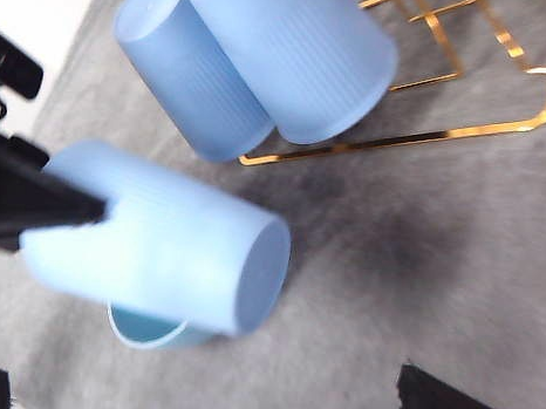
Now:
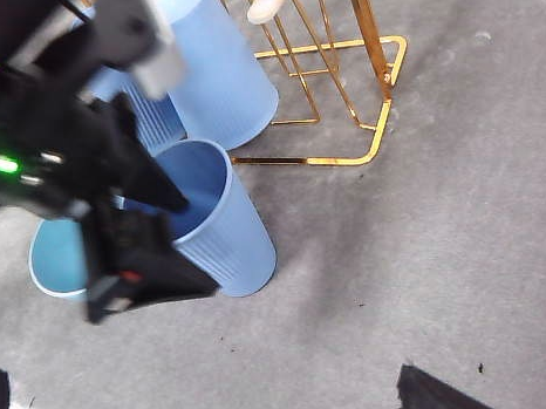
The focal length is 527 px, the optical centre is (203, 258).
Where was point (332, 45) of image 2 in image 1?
out of view
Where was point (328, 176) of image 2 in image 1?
[485, 151]
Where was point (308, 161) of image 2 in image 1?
[452, 133]
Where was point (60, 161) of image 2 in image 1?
moved
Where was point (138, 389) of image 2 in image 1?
out of view
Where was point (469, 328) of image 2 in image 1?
out of view
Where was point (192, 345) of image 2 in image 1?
[308, 403]
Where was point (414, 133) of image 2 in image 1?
out of view
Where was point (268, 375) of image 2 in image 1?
out of view
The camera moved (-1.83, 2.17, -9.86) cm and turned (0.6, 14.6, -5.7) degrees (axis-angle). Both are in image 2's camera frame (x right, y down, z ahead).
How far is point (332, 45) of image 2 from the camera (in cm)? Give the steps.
In image 1: out of view, so can't triangulate
Estimated depth ≈ 46.5 cm
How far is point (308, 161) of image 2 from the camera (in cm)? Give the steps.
In image 1: (452, 133)
Lens distortion: small
Without the rotation = (452, 133) rotated by (-0.6, -14.6, 5.7) degrees = (312, 166)
Parallax in y = 166 − 161 = 5 px, too small to triangulate
Estimated depth ≈ 43.4 cm
